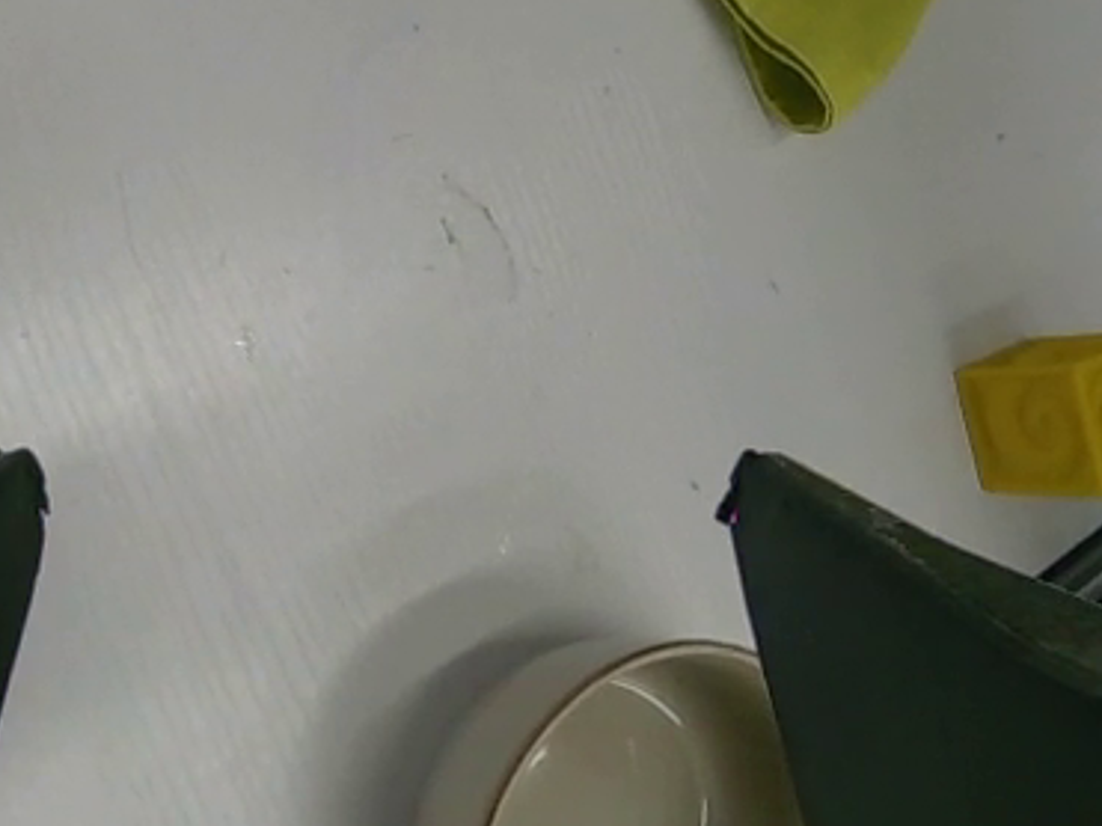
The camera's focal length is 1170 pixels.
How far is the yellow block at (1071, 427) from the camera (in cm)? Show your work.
Physical size ~ 6.6 cm
Opposite edges: (1049, 338), (1088, 494)
Size in the image = sqrt((1088 - 1049)**2 + (494 - 338)**2) = 161 px
Distance = focal length * physical size / size in the image = 1170 * 6.6 / 161 = 48.0 cm
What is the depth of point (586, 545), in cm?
39.7
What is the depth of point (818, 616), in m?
0.12
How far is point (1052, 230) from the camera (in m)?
0.52
